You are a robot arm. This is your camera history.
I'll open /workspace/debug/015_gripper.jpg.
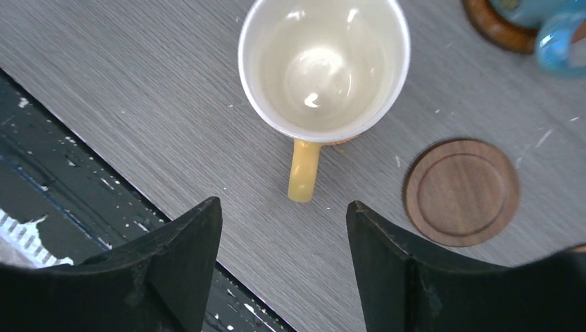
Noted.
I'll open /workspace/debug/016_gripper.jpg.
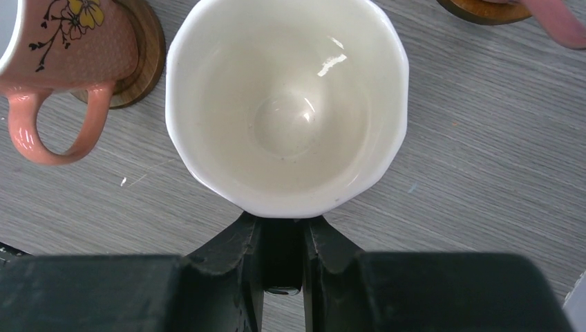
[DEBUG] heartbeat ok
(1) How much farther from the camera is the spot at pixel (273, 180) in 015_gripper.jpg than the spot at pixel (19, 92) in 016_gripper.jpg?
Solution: 12.1 cm.
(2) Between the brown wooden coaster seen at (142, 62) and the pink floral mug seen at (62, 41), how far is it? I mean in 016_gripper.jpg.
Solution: 8.3 cm.
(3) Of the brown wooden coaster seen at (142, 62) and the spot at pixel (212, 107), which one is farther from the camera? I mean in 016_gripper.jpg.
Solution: The brown wooden coaster seen at (142, 62).
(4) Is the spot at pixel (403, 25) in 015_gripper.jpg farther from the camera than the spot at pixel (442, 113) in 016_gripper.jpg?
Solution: No.
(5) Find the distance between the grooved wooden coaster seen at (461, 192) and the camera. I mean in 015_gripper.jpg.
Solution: 24.2 cm.
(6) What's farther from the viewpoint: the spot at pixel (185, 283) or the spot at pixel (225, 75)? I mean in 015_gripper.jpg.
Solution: The spot at pixel (225, 75).
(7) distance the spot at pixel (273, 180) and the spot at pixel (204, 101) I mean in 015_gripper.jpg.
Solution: 9.1 cm.
